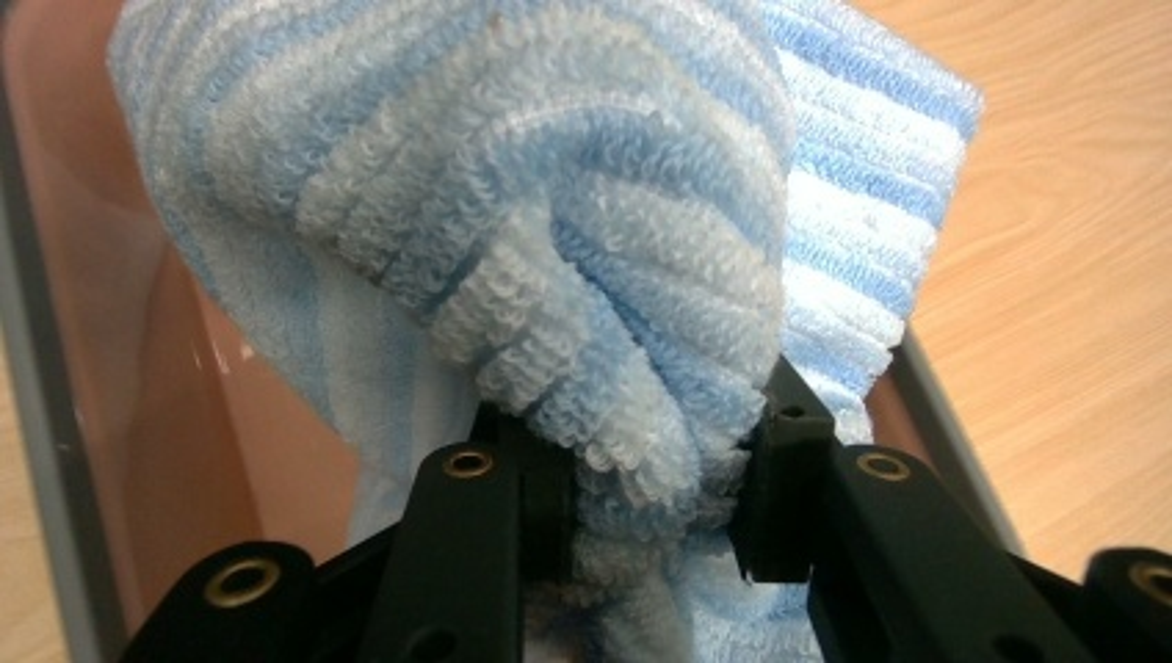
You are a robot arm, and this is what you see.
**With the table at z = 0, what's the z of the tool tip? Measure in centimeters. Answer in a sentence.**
The fingertips are 11.5cm off the table.

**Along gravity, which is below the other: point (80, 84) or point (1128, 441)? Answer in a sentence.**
The one that's lower is point (1128, 441).

